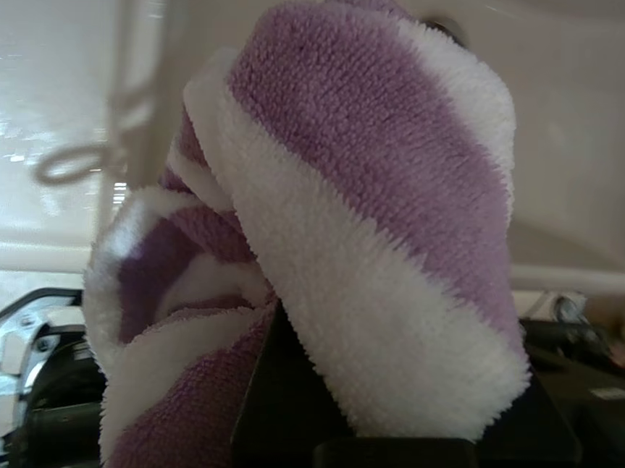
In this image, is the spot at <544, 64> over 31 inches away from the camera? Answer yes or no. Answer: no
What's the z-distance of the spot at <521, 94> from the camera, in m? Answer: That's 0.556 metres.
